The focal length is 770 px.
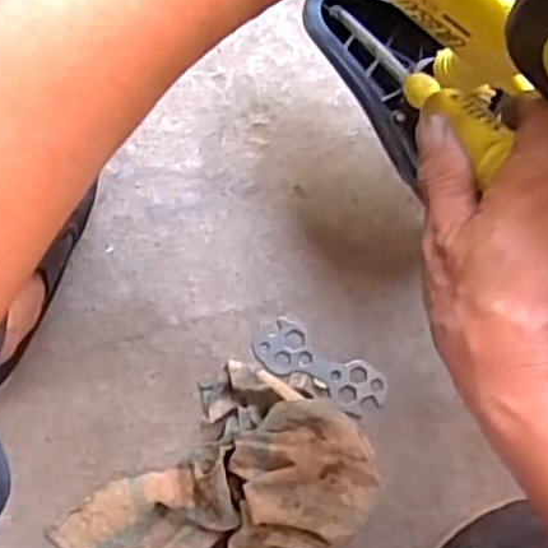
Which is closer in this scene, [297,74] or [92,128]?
[92,128]

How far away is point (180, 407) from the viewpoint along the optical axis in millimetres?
652

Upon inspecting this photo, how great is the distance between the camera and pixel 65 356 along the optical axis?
63.1 cm

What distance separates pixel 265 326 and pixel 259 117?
0.574 ft

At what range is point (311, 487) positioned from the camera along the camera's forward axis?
605mm

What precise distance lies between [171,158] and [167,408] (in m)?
0.209

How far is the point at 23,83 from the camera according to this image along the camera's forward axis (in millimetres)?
140

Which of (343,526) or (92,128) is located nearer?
(92,128)

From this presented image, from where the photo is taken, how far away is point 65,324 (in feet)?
2.055

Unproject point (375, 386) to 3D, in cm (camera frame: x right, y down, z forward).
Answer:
(8.8, 9.9, 68.3)

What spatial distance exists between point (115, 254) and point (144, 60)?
0.469m

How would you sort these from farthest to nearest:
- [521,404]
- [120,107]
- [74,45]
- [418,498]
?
[418,498] → [521,404] → [120,107] → [74,45]

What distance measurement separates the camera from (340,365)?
679mm

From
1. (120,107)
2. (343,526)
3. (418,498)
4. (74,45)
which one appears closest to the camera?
(74,45)

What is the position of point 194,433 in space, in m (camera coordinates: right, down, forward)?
(-0.068, 0.136, 0.655)

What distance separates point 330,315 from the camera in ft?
2.220

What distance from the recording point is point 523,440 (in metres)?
0.294

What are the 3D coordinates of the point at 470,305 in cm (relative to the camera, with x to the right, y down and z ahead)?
(7.7, 1.2, 30.8)

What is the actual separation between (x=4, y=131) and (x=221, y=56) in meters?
0.508

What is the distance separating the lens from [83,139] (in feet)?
0.527

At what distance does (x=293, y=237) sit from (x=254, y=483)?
0.668 ft

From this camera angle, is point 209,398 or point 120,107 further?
point 209,398

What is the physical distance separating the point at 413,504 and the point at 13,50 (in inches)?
24.99
